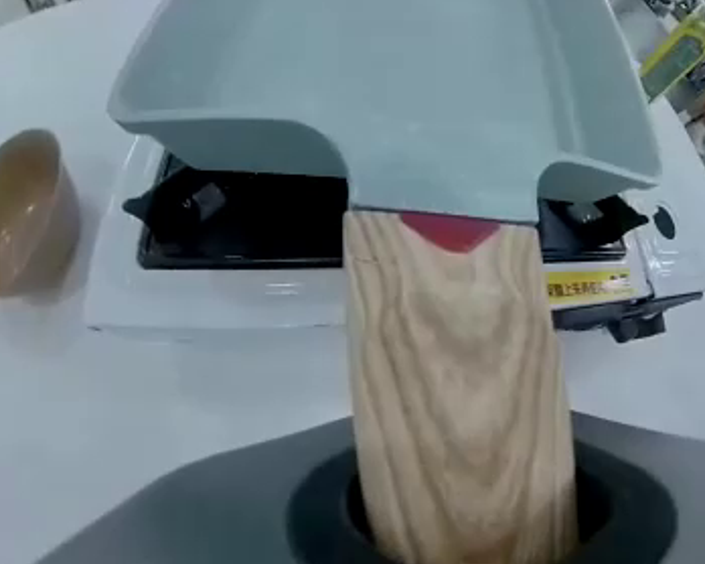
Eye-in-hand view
Q1. Is the camera closer to the surface at (685, 63) than to the surface at (639, 291)? True or false?
A1. false

Q2. how far away is the surface at (703, 47) from the camera in this shot
A2. approx. 13 cm

Q3. Say how far the surface at (635, 287) is from the surface at (703, 47).
A3. approx. 35 cm

Q4. What's the depth of the surface at (695, 234) in this frame?
A4. approx. 20 cm

